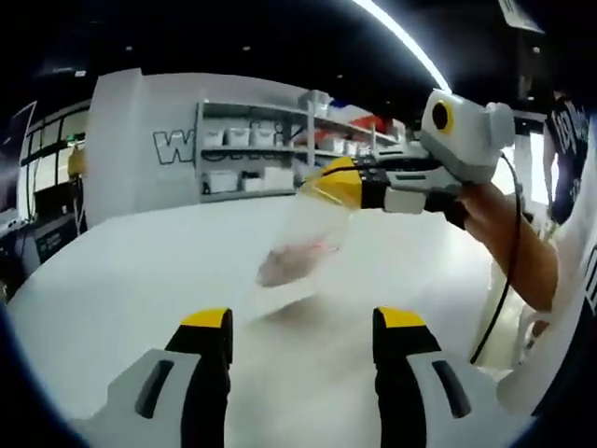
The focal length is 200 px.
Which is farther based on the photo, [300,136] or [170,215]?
[300,136]

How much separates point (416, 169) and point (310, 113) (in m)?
2.952

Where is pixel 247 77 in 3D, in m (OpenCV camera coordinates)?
(-0.886, -2.389, 2.509)

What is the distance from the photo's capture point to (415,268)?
0.924 ft

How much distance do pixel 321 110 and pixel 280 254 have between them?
324.3cm

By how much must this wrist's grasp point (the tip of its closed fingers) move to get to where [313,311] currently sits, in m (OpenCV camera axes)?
(0.015, 0.042, 0.075)

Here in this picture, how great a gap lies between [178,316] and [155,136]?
287.2 centimetres

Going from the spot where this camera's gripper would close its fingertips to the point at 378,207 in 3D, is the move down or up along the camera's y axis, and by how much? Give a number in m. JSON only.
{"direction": "up", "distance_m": 0.064}

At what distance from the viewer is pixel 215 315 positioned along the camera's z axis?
0.093 m

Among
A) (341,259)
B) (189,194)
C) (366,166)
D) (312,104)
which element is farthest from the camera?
(312,104)

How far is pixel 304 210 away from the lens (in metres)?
0.170

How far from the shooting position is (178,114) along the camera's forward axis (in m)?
2.077

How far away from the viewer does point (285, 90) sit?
2961mm

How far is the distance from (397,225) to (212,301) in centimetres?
54.1

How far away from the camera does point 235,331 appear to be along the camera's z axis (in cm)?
16.3

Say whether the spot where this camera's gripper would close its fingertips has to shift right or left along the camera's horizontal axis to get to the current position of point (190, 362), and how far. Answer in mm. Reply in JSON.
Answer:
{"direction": "left", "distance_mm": 40}

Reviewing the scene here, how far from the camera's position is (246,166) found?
2.879 metres

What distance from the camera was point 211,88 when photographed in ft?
7.354

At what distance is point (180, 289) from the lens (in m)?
0.222

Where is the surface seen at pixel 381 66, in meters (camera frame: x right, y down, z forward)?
(1.384, -2.766, 2.458)

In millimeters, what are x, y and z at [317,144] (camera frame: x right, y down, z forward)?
(269, -1393, 3250)

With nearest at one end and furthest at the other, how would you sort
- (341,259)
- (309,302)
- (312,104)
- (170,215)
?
(309,302) → (341,259) → (170,215) → (312,104)

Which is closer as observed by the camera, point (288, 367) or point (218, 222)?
point (288, 367)

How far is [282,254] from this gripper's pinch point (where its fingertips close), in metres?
0.064

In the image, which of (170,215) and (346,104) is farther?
(346,104)

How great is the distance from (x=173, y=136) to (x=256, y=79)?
5.375 ft

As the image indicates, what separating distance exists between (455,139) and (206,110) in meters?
2.756
